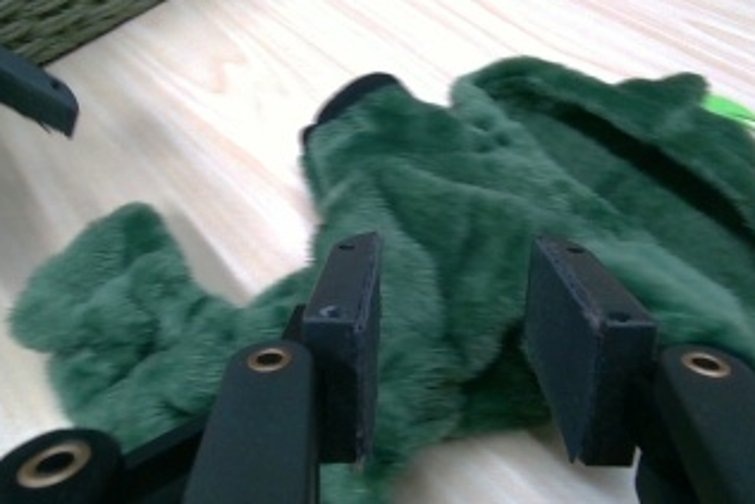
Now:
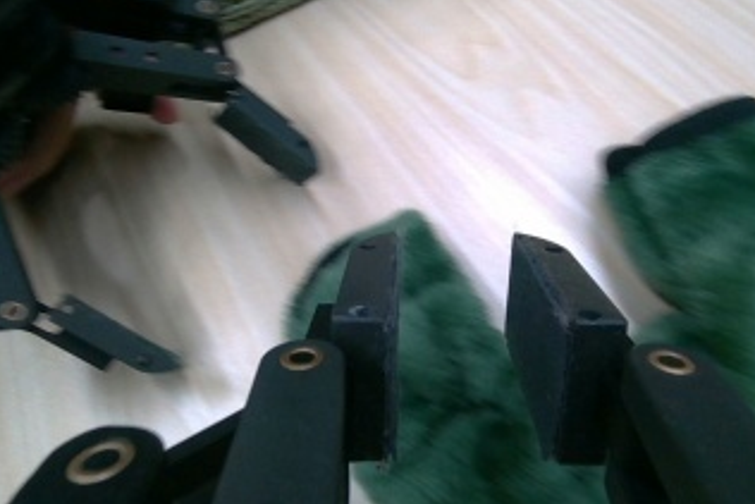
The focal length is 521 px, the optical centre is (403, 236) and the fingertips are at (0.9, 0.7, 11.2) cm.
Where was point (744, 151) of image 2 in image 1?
[372, 114]
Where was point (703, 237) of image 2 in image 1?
[338, 182]
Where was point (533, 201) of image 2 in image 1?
[264, 185]
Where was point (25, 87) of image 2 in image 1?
out of view
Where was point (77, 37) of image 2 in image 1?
out of view
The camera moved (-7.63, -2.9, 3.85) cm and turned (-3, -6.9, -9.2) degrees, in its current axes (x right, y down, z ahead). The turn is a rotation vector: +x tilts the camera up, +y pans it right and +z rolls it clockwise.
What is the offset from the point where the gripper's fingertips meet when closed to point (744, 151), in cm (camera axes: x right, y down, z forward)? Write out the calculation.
Match in image 1: (372, 114)
Lens distortion: small
Without the rotation = (372, 114) rotated by (3, 6.9, 9.2) degrees = (457, 86)
Disparity in x = 457 − 744 = -287 px
Pixels from centre = 457 − 403 = 54 px
Depth = (focal length × move right − pixels from centre × move ahead) / disparity = (521 × (-7.63) − 54 × 3.85) / (-287) = (-3975.23 − 207.9) / (-287) = -4183.13 / (-287) = 14.6 cm
Right of the camera = (x − centre x) × depth / focal length = (744 − 403) × 14.6 / 521 = 9.6 cm
Down from the camera = (y − centre y) × depth / focal length = (151 − 236) × 14.6 / 521 = -2.4 cm
From the fingertips = (right, down, depth) − fingertips = (9.6, -2.4, 14.6) − (0.9, 0.7, 11.2) = (8.7, -3.1, 3.4) cm
Between the fingers? no
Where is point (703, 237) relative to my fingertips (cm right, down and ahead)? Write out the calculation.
Match in image 1: (338, 182)
Lens distortion: small
Without the rotation = (338, 182) rotated by (3, 6.9, 9.2) degrees = (412, 150)
Disparity in x = 412 − 703 = -291 px
Pixels from centre = 412 − 403 = 9 px
Depth = (focal length × move right − pixels from centre × move ahead) / disparity = (521 × (-7.63) − 9 × 3.85) / (-291) = (-3975.23 − 34.65) / (-291) = -4009.88 / (-291) = 13.8 cm
Right of the camera = (x − centre x) × depth / focal length = (703 − 403) × 13.8 / 521 = 7.9 cm
Down from the camera = (y − centre y) × depth / focal length = (237 − 236) × 13.8 / 521 = 0.0 cm
From the fingertips = (right, down, depth) − fingertips = (7.9, 0.0, 13.8) − (0.9, 0.7, 11.2) = (7.0, -0.7, 2.6) cm
Between the fingers? no
